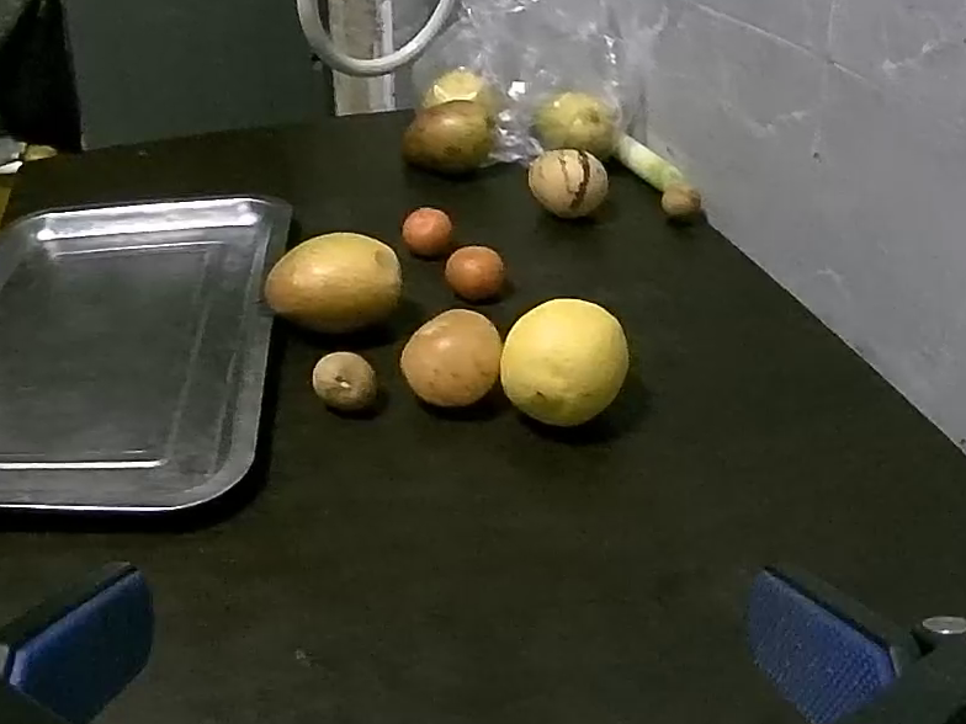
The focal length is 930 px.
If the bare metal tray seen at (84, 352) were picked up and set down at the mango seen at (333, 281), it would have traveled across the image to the right.
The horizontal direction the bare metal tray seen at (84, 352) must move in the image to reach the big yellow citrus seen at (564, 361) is right.
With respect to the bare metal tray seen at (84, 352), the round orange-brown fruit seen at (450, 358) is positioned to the right in the frame.
